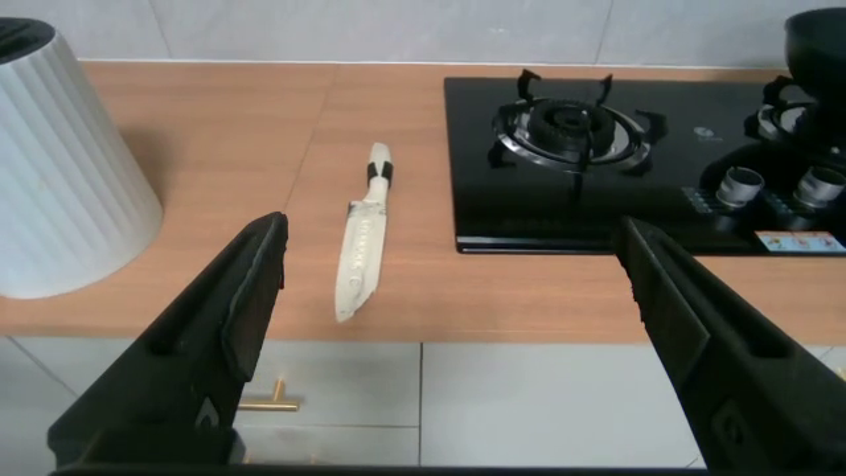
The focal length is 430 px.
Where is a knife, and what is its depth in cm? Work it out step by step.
Pixel: (362, 247)
Edges: (346, 230), (385, 236)
Apparent size = sqrt((385 - 346)^2 + (236 - 230)^2) = 39 px
True size: about 3.9 cm
Depth = focal length * true size / apparent size = 430 * 3.9 / 39 = 43.0 cm
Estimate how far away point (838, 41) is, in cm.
55.0
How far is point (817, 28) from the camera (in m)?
0.569
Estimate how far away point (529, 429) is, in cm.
51.4
